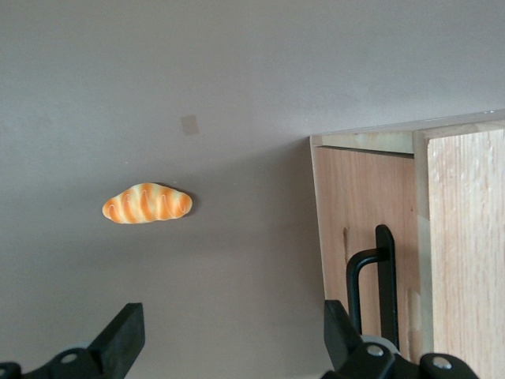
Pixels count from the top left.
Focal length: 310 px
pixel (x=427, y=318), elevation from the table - 31.8 cm
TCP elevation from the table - 34.0 cm
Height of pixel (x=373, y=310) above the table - 21.9 cm
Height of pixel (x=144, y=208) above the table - 3.6 cm
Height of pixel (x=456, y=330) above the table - 32.5 cm
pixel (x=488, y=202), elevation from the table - 32.5 cm
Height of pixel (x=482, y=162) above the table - 32.5 cm
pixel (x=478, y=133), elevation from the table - 32.5 cm
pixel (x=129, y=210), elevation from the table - 3.5 cm
